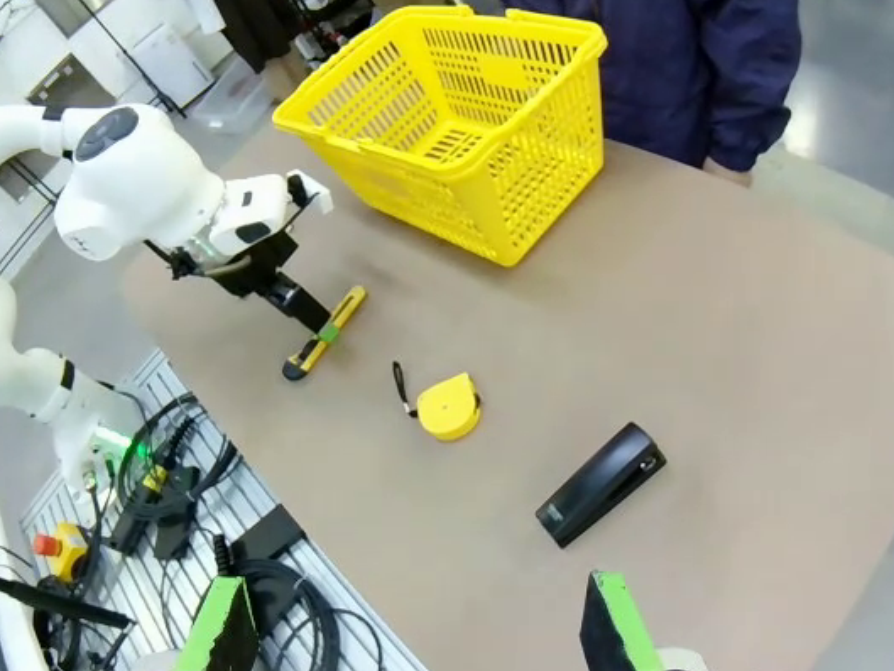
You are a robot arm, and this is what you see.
**Taking the black stapler as the fixed target, in which direction, right or left, must the yellow basket @ [455, 119] travel within the frame?**
Right

**If the yellow basket @ [455, 119] were pushed to the black stapler, would it move closer to the viewer or farther from the viewer?**
Closer

**To bring the black stapler to the tape measure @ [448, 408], is the motion to the right or to the left in the image?**
Left

**For moving the yellow basket @ [455, 119] to the black stapler, state the direction in the image: up or down.**
Down

**vertically in the picture, does the tape measure go down or up to reach the yellow basket @ [455, 119]?**
Up

